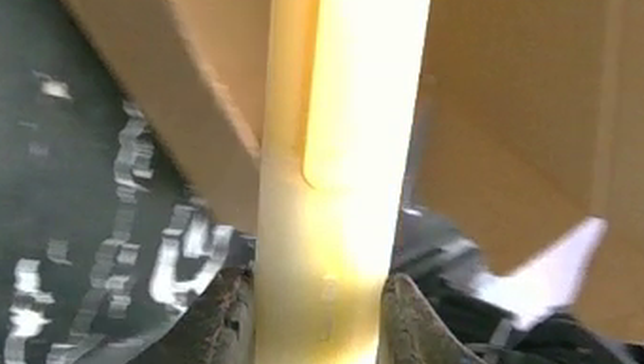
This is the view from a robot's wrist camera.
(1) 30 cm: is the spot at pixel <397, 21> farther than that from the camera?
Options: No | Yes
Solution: No
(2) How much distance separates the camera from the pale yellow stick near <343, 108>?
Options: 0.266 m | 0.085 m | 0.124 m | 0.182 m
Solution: 0.124 m
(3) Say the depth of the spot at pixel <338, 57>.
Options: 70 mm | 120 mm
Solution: 120 mm
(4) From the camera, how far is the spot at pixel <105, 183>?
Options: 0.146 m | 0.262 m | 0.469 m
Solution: 0.262 m
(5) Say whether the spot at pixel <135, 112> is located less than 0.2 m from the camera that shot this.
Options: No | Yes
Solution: No
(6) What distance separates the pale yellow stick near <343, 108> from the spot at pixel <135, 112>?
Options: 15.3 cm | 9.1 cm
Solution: 15.3 cm
